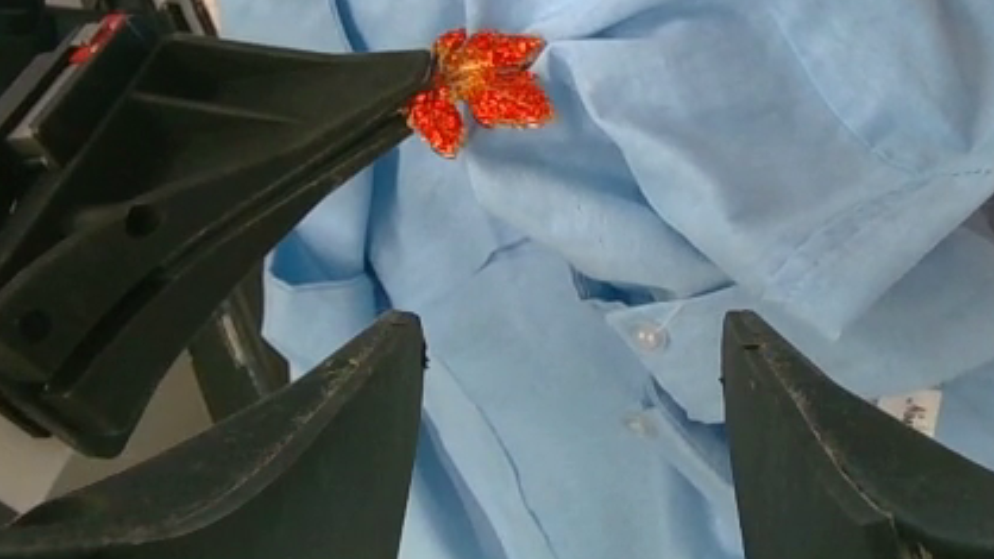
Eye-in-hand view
**Which side of the jaws is the bright red-orange flower-like ornament on in the picture, left or right?
A) right B) left**
B

**Looking at this image, if the gripper moves 5 centimeters forward, will the fingertips travel beyond the bright red-orange flower-like ornament?
A) Yes B) No**
B

